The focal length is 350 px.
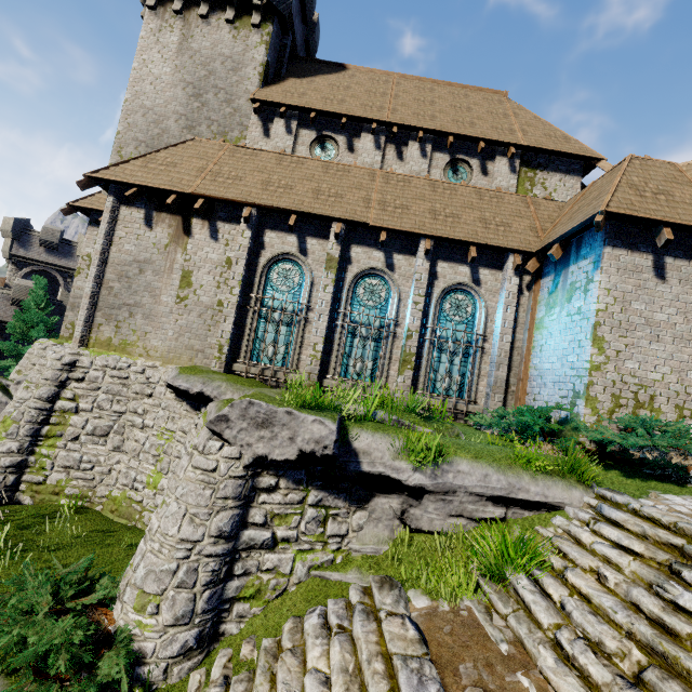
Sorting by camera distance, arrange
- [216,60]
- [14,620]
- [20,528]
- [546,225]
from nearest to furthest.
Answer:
[14,620]
[20,528]
[546,225]
[216,60]

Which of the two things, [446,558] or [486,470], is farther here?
[486,470]

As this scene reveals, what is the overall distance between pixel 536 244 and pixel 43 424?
54.5 ft

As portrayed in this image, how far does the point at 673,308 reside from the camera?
28.9 ft

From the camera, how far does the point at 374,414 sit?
323 inches

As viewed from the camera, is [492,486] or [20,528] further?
[20,528]

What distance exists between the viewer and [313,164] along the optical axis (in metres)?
13.5

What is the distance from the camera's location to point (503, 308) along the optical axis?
11359 millimetres

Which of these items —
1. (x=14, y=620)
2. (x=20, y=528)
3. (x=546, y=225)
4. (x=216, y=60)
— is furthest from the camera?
(x=216, y=60)

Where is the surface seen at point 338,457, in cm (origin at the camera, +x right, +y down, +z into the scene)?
(-14, 215, 665)

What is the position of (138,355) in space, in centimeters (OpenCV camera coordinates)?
(-690, 31, 1153)

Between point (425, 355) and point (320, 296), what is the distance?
3.98m

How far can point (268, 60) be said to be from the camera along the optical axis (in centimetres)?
1585

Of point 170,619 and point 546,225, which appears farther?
point 546,225

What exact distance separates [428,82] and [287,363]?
17729 millimetres

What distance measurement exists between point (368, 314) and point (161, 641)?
9.05m

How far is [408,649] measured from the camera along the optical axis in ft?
14.0

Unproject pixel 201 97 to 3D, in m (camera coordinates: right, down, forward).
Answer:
(-6.45, -11.09, 15.47)

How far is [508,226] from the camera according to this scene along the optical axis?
12266mm

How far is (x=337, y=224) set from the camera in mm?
11438

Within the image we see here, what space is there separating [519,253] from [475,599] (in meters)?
10.0

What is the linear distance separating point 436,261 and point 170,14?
16.9 meters

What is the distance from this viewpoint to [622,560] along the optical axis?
195 inches
